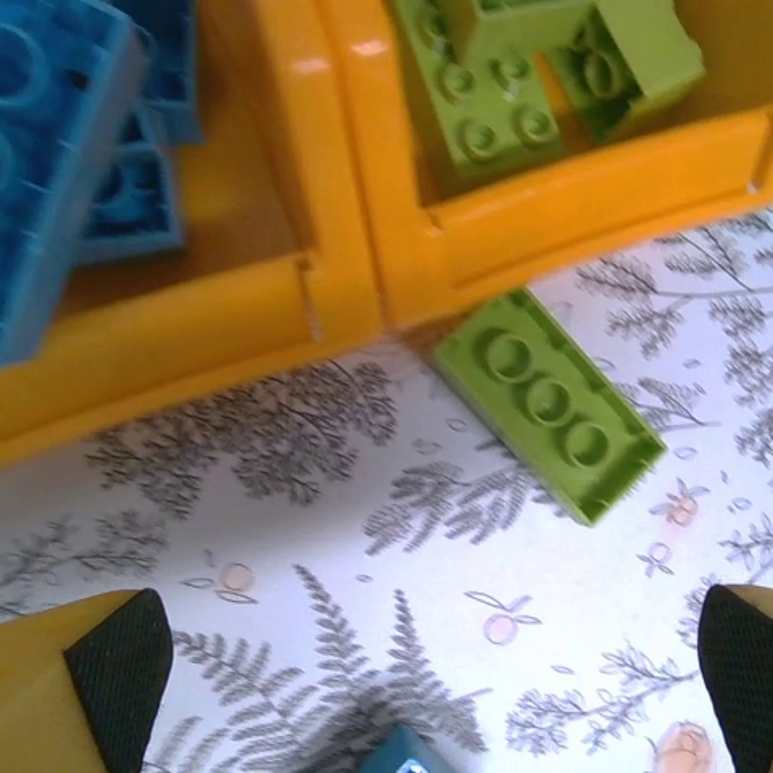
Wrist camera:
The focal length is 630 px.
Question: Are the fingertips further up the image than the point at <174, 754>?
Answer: Yes.

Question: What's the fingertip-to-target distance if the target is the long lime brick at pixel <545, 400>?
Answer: The fingertips are 91 mm from the long lime brick at pixel <545, 400>.

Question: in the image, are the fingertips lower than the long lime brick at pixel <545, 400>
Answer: Yes.

